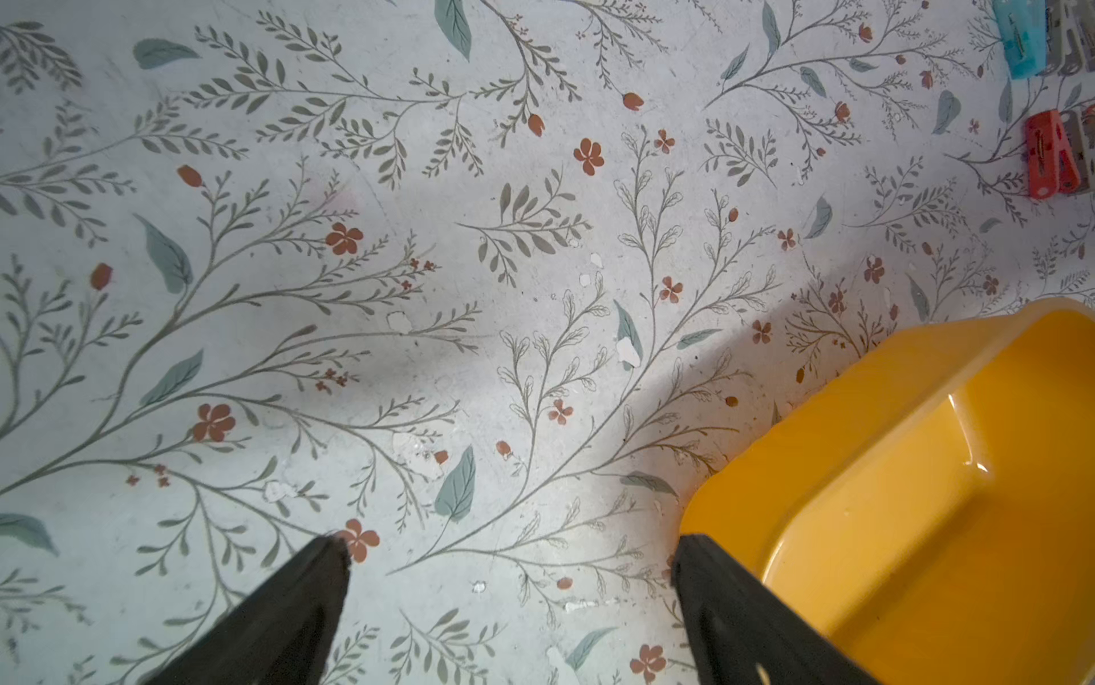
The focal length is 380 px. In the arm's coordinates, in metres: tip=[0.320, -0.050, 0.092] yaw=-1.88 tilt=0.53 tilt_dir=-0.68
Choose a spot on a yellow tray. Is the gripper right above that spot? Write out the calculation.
Yellow tray: pixel (907, 510)
Where the gripper would land: (488, 451)
Error right in the image ≈ 0.271 m
Error up in the image ≈ -0.052 m
Image right, in the arm's axes = (cos(yaw), sin(yaw)) = (cos(-1.88), sin(-1.88)) = (-0.304, -0.953)
Image up, in the arm's axes = (-sin(yaw), cos(yaw)) = (0.953, -0.304)
Move = error right × image right + error up × image up = 0.271 × (-0.304, -0.953) + (-0.052) × (0.953, -0.304) = (-0.132, -0.242) m
Target = tip + move = (0.320, -0.050) + (-0.132, -0.242) = (0.188, -0.292) m
Distance to move = √((-0.132)² + (-0.242)²) = 0.276 m
Lined up (within 0.02 m)? 0.276 ≥ 0.02, so no
